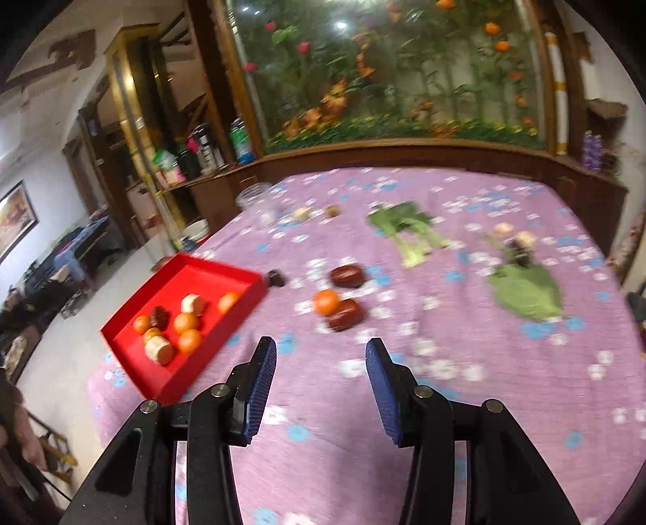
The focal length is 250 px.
Looking through the camera, the small dark fruit at pixel (275, 278) is about 36 cm away.
The straight-line distance between the dark date at pixel (158, 316) and the small dark fruit at pixel (275, 278) is 20 cm.
Going straight from the surface at (260, 103) to the surface at (400, 392) covers 169 cm.
From the lens, the red tray at pixel (133, 355) is about 29 cm away.
In camera coordinates, the dark date at pixel (158, 316) has a depth of 33 cm.
The surface at (260, 103) and the surface at (246, 219) differ in depth, and the closer of them is the surface at (246, 219).
Of the surface at (400, 392) and the surface at (454, 162), the one in front from the camera's view is the surface at (400, 392).
In this photo, of the surface at (136, 197) and the surface at (259, 264), the one closer to the camera is the surface at (259, 264).
